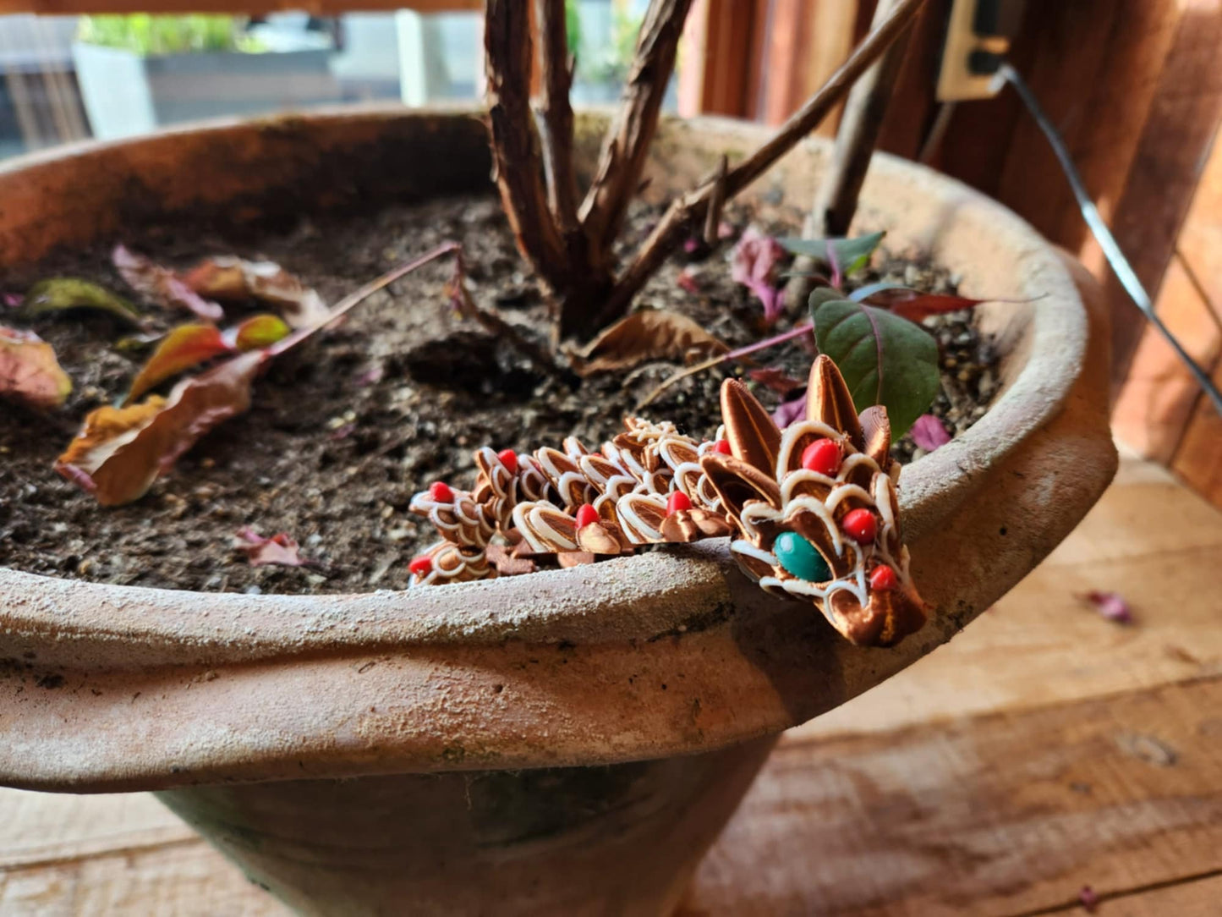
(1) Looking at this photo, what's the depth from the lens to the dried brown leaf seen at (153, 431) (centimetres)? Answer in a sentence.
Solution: Its depth is about 45.4 cm.
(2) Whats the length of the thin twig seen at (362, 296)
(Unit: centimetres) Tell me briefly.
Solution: Around 9.0 cm, longest side.
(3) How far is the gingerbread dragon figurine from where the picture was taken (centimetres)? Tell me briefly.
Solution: 34.0 cm or so.
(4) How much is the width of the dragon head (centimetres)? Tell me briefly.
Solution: Something like 4.8 cm.
